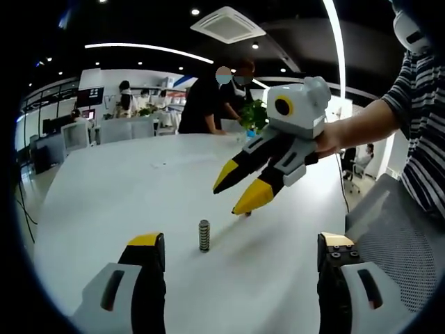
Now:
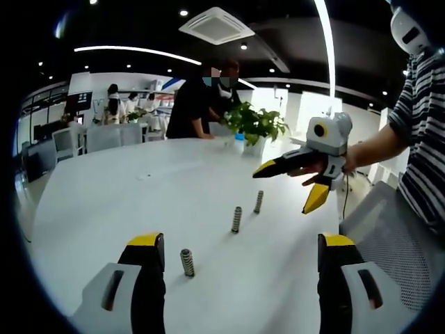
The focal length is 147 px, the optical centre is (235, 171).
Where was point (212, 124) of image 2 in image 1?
[224, 121]
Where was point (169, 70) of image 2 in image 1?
[180, 68]
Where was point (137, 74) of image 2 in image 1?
[148, 71]
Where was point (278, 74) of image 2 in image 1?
[289, 74]
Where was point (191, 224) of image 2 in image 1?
[204, 207]
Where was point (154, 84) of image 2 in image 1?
[166, 81]
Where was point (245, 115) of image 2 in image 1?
[257, 112]
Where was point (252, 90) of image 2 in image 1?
[264, 89]
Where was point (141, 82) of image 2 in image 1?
[153, 79]
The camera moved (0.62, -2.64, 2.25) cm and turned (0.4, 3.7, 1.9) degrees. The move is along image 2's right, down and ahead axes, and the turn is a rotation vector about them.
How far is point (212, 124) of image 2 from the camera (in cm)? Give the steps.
In image 1: (224, 121)
Lens distortion: small
With the camera's turn undone = (224, 121) rotated by (-0.4, -3.7, -1.9) degrees = (213, 122)
Disparity in y = 122 - 124 = -2 px, too small to triangulate
Depth ≈ 146.6 cm
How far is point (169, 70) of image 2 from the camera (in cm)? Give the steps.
In image 1: (180, 68)
Lens distortion: too large to triangulate
Depth ≈ 371.4 cm
